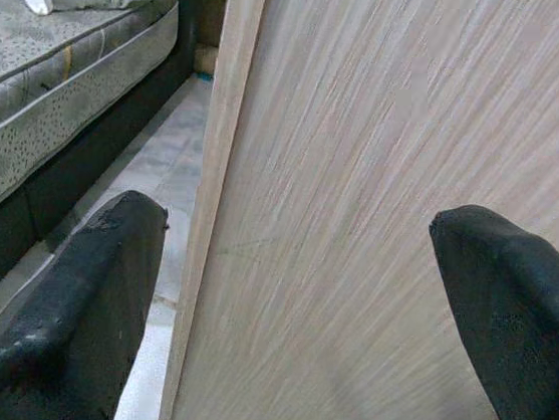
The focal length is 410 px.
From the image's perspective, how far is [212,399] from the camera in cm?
39.8

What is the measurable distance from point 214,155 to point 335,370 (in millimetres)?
197

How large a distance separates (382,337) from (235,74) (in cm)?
19.2

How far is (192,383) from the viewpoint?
0.382m

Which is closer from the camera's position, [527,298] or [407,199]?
[527,298]

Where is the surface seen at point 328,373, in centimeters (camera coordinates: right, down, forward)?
(3.7, 12.3, 31.4)

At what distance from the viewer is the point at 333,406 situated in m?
0.345

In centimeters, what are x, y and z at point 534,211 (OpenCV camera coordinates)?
(11.1, 0.1, 18.2)

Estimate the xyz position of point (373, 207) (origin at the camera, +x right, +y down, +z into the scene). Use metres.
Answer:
(0.045, -0.001, 0.200)

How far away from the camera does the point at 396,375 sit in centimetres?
29.0

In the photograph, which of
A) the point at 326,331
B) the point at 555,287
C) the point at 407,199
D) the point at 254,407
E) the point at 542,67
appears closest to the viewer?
the point at 555,287

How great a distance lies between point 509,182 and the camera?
175 millimetres

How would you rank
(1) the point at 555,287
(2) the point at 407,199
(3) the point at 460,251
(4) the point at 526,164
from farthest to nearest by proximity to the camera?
(2) the point at 407,199 → (4) the point at 526,164 → (3) the point at 460,251 → (1) the point at 555,287

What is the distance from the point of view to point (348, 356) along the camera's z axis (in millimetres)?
292

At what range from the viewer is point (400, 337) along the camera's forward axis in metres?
0.264

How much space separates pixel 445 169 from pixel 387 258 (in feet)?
0.212

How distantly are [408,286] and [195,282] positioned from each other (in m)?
0.133

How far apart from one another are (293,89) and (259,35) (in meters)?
0.025

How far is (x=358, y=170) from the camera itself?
0.186m

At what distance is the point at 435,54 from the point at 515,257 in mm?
98

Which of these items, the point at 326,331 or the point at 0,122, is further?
the point at 0,122

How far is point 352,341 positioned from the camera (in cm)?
27.9

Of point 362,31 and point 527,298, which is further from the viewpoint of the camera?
point 362,31
